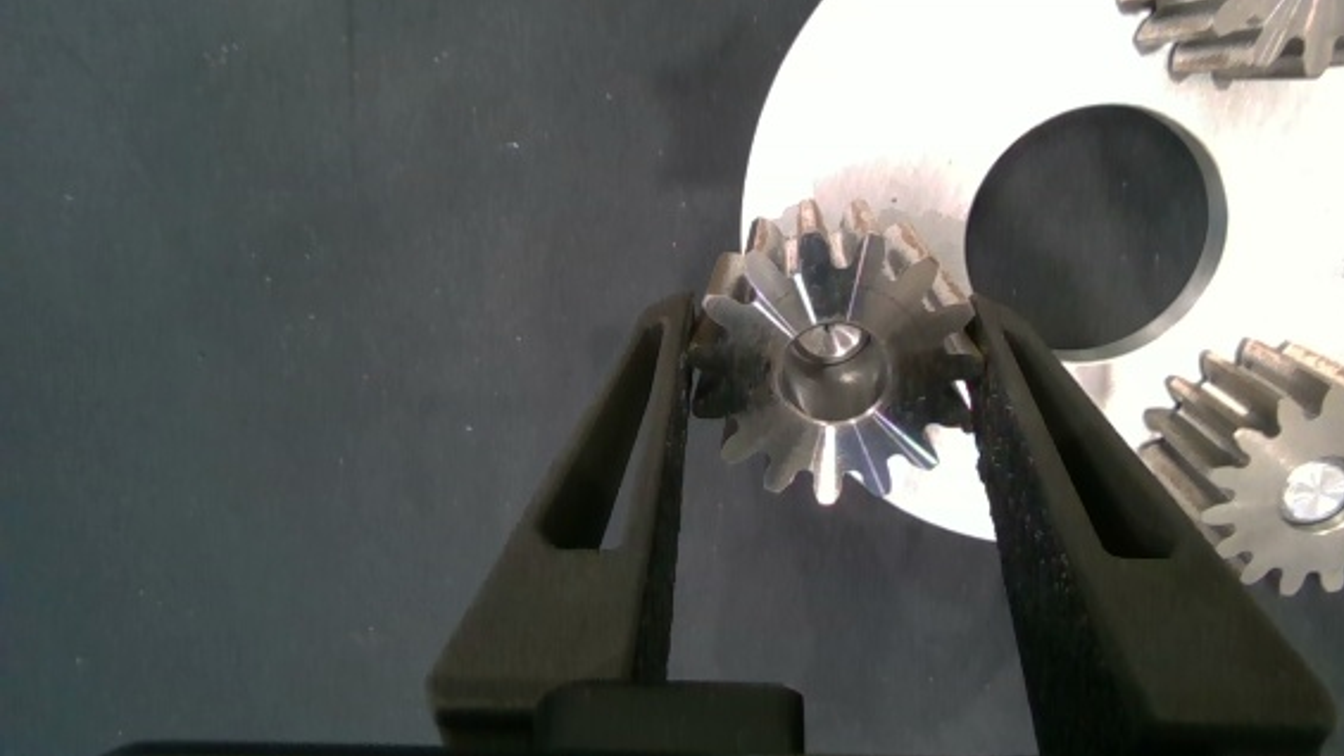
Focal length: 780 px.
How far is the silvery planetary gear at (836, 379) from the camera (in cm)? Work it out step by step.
True span ≈ 4.2 cm
Edge pixels: (836, 231), (836, 500)
Span in pixels = 500 − 231 = 269 px
Distance = focal length × true span / span in pixels = 780 × 4.2 / 269 = 12.2 cm
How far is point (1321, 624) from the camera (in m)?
0.187
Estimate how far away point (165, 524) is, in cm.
18.5
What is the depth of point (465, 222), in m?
0.160
